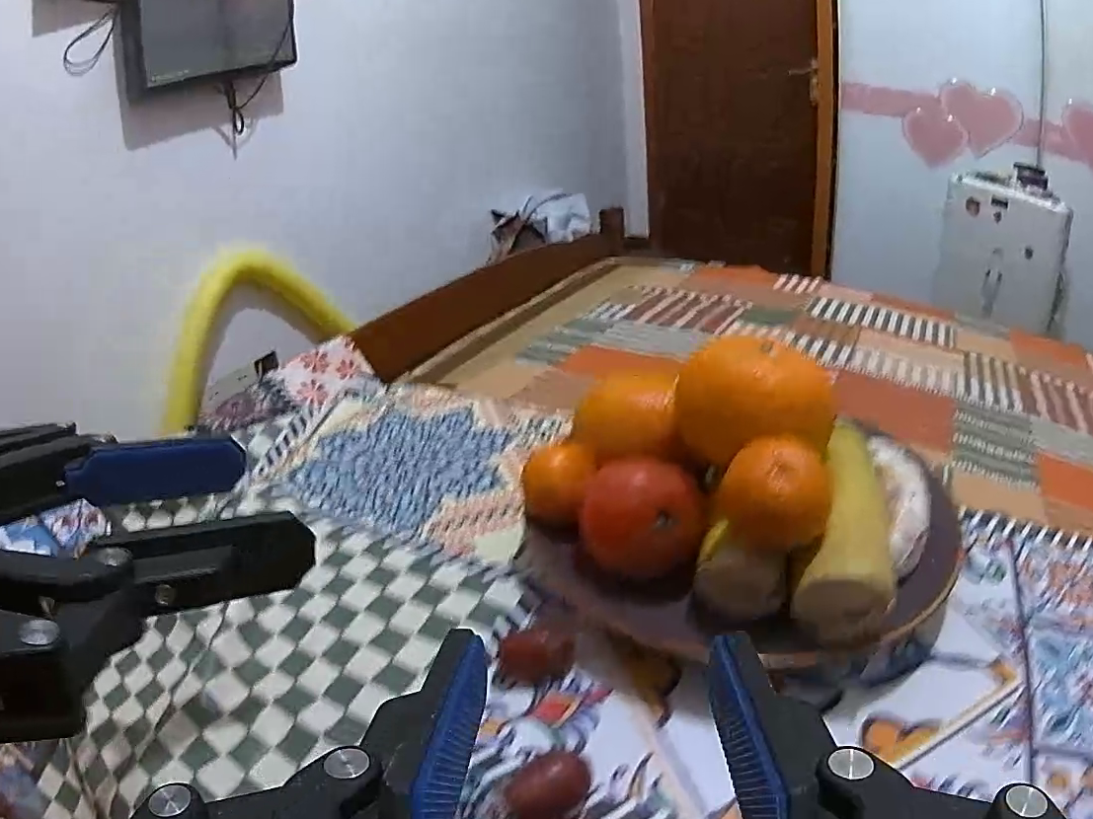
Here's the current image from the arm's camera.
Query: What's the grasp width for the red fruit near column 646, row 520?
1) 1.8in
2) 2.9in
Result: 1
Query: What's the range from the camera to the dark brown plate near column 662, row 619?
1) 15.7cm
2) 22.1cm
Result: 2
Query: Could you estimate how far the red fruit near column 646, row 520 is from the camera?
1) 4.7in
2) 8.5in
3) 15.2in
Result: 2
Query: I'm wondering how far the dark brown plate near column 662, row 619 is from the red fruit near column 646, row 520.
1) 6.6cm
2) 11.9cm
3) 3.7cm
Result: 3
